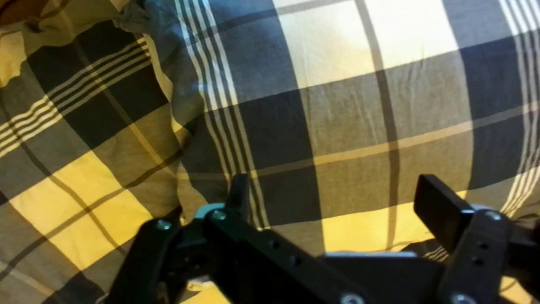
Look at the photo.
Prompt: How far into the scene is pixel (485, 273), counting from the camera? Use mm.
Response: 80 millimeters.

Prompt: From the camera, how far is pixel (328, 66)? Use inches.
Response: 11.3 inches.

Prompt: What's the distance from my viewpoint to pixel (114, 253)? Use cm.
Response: 52.6 centimeters.

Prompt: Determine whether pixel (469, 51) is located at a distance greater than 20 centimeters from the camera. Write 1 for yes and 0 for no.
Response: 1

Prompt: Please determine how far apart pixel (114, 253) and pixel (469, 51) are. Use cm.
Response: 57.7 centimeters.

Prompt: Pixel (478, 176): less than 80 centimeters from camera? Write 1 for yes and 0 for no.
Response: 1

